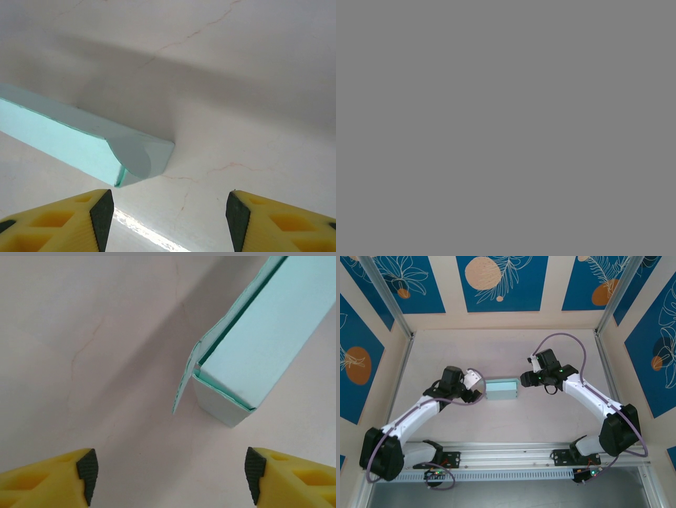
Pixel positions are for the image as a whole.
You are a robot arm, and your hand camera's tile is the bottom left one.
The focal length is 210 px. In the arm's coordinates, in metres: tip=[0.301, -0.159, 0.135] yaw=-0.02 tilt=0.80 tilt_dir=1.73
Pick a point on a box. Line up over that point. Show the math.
Box: at (262, 335)
Where the gripper would land: (193, 456)
Error right in the picture ≈ 0.053 m
Error up in the picture ≈ 0.067 m
Picture right, in the arm's axes = (cos(yaw), sin(yaw)) = (cos(-0.02), sin(-0.02)) = (1.000, -0.020)
Picture up, in the arm's axes = (-sin(yaw), cos(yaw)) = (0.020, 1.000)
Move = error right × picture right + error up × picture up = 0.053 × (1.000, -0.020) + 0.067 × (0.020, 1.000) = (0.054, 0.066) m
New position = tip + move = (0.301, -0.159) + (0.054, 0.066) = (0.355, -0.093) m
Length of the move = √(0.054² + 0.066²) = 0.085 m
Lined up before moving (within 0.02 m)? 0.085 ≥ 0.02, so no
